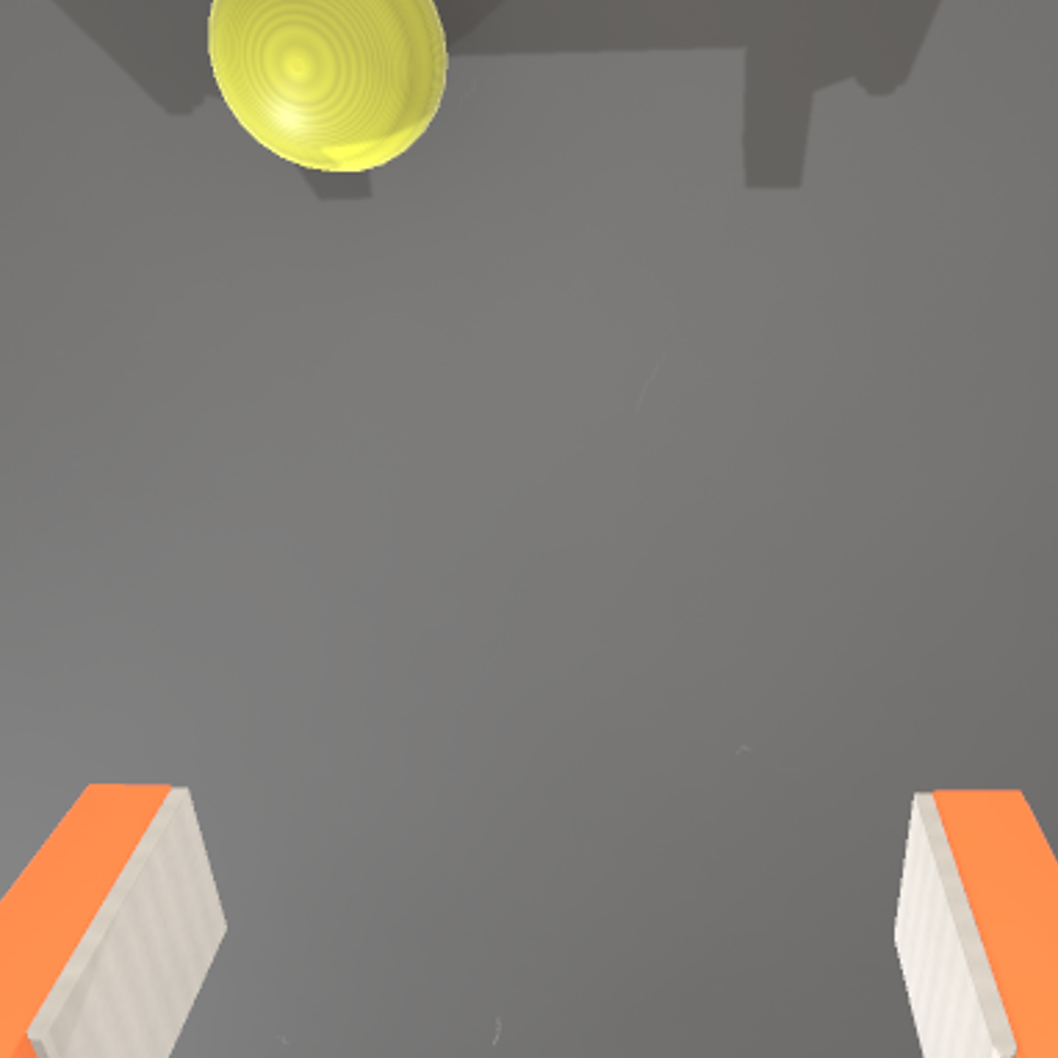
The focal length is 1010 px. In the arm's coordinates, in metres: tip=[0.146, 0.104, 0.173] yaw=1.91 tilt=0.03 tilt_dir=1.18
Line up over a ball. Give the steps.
Ball: pixel (328, 48)
Spot straight below the gripper: (597, 339)
Gap right in the picture ≈ -0.038 m
Gap up in the picture ≈ 0.061 m
Picture right, in the arm's axes = (cos(yaw), sin(yaw)) = (cos(1.91), sin(1.91)) = (-0.333, 0.943)
Picture up, in the arm's axes = (-sin(yaw), cos(yaw)) = (-0.943, -0.333)
Move = gap right × picture right + gap up × picture up = -0.038 × (-0.333, 0.943) + 0.061 × (-0.943, -0.333) = (-0.045, -0.056) m
Target = tip + move = (0.146, 0.104) + (-0.045, -0.056) = (0.101, 0.048) m
Distance to move = √((-0.045)² + (-0.056)²) = 0.072 m
Lined up before moving (within 0.02 m)? 0.072 ≥ 0.02, so no
